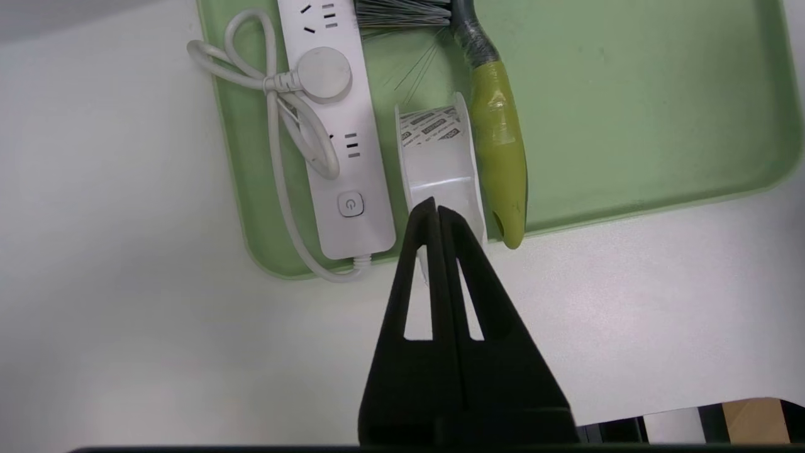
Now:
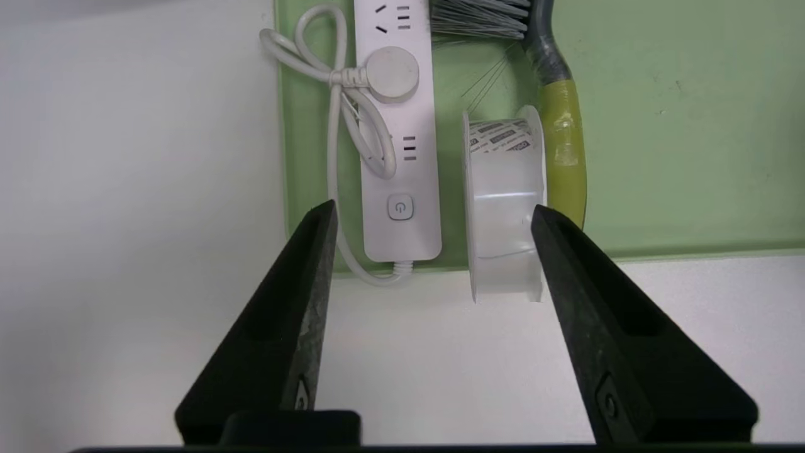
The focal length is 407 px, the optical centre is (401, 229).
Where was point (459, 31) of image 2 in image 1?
[386, 24]
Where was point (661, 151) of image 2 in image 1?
[594, 118]
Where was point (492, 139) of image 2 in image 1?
[424, 131]
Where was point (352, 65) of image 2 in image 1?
[284, 70]
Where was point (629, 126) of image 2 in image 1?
[561, 98]
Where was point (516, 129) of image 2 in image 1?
[446, 118]
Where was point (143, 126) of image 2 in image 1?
[81, 152]
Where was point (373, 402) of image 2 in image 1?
[352, 393]
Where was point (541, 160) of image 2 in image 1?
[469, 146]
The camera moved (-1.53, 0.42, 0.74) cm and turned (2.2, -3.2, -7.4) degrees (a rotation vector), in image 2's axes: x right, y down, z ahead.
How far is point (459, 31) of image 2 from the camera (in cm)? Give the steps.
Match in image 1: (386, 24)
Lens distortion: small
Corrected for the turn = (386, 24) rotated by (-2.2, 3.2, 7.4) degrees = (434, 44)
Parallax in x = 434 - 459 = -25 px
Pixels from centre = 434 - 401 = 33 px
Depth = (focal length * move right - pixels from centre * move ahead) / parallax = (407 * (-1.53) - 33 * 0.74) / (-25) = (-622.71 - 24.42) / (-25) = -647.13 / (-25) = 25.9 cm
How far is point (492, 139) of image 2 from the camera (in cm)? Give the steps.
Match in image 1: (424, 131)
Lens distortion: small
Corrected for the turn = (424, 131) rotated by (-2.2, 3.2, 7.4) degrees = (458, 152)
Parallax in x = 458 - 492 = -34 px
Pixels from centre = 458 - 401 = 57 px
Depth = (focal length * move right - pixels from centre * move ahead) / parallax = (407 * (-1.53) - 57 * 0.74) / (-34) = (-622.71 - 42.18) / (-34) = -664.89 / (-34) = 19.6 cm
